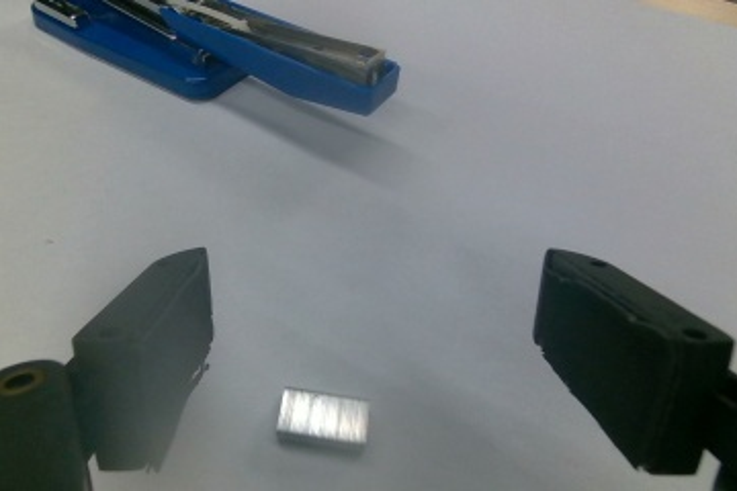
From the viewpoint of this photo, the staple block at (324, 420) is 12 centimeters away.
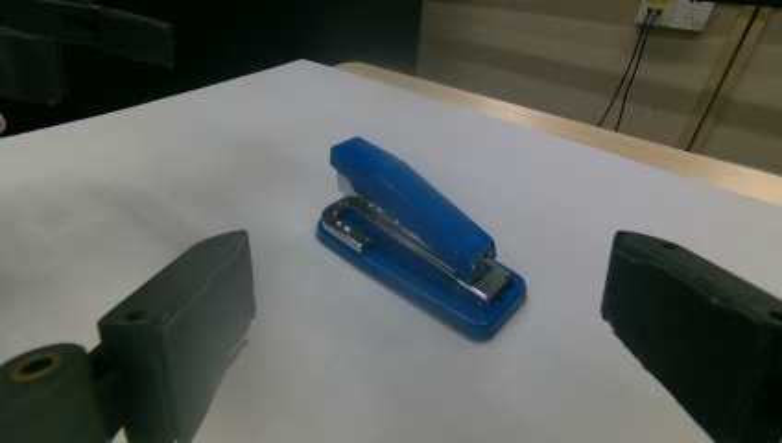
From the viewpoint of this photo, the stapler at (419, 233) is 22 centimeters away.
